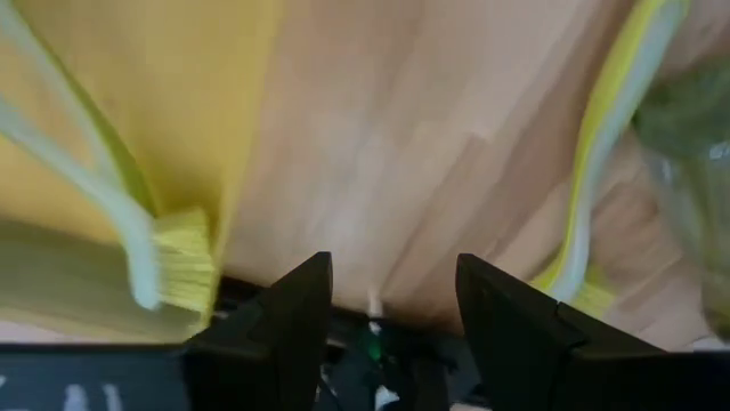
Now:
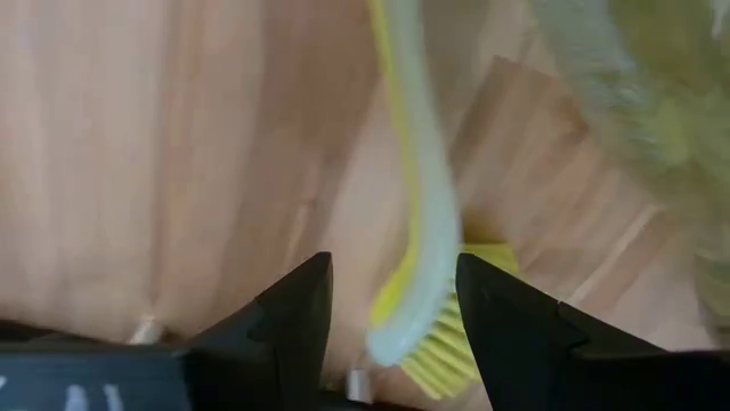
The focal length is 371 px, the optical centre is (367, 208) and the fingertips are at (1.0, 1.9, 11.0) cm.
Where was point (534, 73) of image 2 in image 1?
[637, 189]
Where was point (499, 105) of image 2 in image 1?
[613, 202]
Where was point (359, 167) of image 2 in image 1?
[534, 220]
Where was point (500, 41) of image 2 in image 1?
[623, 175]
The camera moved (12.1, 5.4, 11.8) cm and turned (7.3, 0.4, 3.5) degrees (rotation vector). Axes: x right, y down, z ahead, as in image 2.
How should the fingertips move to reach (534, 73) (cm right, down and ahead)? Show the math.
In image 1: (637, 189)
Lens distortion: small
Corrected for the turn = (637, 189) rotated by (-7.3, -0.4, -3.5) degrees = (633, 220)
Parallax in y = 220 − 73 = 147 px
Pixels from centre = 220 − 208 = 12 px
Depth = (focal length × move down − pixels from centre × move ahead) ÷ parallax = (371 × 5.4 − 12 × 11.8) ÷ 147 = (2003.4 − 141.6) ÷ 147 = 1861.8 ÷ 147 = 12.7 cm
Right of the camera = (x − centre x) × depth ÷ focal length = (534 − 367) × 12.7 ÷ 371 = 5.7 cm
Down from the camera = (y − centre y) × depth ÷ focal length = (73 − 208) × 12.7 ÷ 371 = -4.6 cm
From the fingertips = (right, down, depth) − fingertips = (5.7, -4.6, 12.7) − (1.0, 1.9, 11.0) = (4.7, -6.5, 1.7) cm
Is that point where the fingertips would close? no
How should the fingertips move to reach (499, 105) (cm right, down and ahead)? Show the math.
In image 1: (613, 202)
Lens distortion: small
Corrected for the turn = (613, 202) rotated by (-7.3, -0.4, -3.5) degrees = (611, 234)
Parallax in y = 234 − 105 = 129 px
Pixels from centre = 234 − 208 = 26 px
Depth = (focal length × move down − pixels from centre × move ahead) ÷ parallax = (371 × 5.4 − 26 × 11.8) ÷ 129 = (2003.4 − 306.8) ÷ 129 = 1696.6 ÷ 129 = 13.2 cm
Right of the camera = (x − centre x) × depth ÷ focal length = (499 − 367) × 13.2 ÷ 371 = 4.7 cm
Down from the camera = (y − centre y) × depth ÷ focal length = (105 − 208) × 13.2 ÷ 371 = -3.7 cm
From the fingertips = (right, down, depth) − fingertips = (4.7, -3.7, 13.2) − (1.0, 1.9, 11.0) = (3.7, -5.6, 2.2) cm
Is that point where the fingertips would close? no
